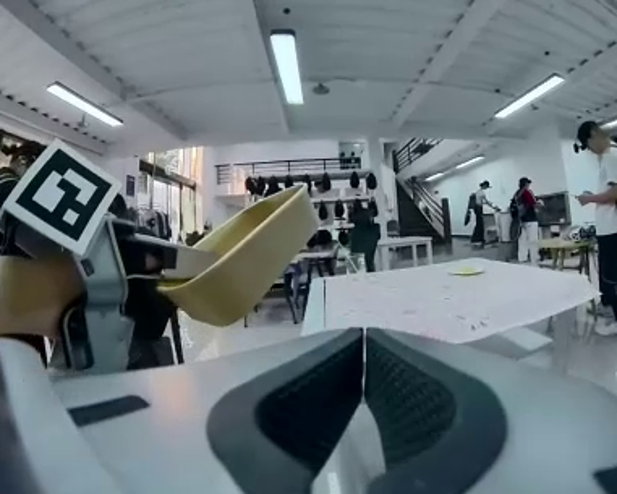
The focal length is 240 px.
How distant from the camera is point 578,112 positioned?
2410 millimetres

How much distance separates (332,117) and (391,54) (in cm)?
188.2

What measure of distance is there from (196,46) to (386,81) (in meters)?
2.369

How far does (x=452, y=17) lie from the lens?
143.6 centimetres

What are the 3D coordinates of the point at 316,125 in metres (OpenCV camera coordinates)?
(0.088, -2.233, 4.191)

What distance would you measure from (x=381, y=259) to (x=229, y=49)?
3642 millimetres

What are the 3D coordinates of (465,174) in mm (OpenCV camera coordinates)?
(3692, -1668, 4828)

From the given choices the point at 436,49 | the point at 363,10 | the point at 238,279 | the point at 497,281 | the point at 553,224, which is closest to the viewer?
the point at 238,279

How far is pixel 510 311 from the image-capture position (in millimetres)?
455

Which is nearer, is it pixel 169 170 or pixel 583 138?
pixel 583 138

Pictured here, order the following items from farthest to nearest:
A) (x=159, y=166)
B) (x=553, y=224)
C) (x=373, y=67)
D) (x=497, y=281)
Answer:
(x=159, y=166) > (x=553, y=224) > (x=373, y=67) > (x=497, y=281)

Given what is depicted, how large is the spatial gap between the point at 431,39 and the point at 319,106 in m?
2.075

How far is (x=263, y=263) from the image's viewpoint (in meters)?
0.211

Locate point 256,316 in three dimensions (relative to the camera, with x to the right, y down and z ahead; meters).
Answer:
(-0.667, 0.885, 3.175)

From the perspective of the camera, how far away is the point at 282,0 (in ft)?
4.941

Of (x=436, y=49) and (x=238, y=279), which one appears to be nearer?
(x=238, y=279)

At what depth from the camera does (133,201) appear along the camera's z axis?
5.585 meters

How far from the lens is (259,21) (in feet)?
5.267

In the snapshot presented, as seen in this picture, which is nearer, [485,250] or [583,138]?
[583,138]

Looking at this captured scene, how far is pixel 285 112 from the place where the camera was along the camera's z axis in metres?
3.696

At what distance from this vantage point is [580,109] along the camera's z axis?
233.1 centimetres

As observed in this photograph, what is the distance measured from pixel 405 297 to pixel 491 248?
5.234 metres

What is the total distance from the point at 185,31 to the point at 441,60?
109.95 inches
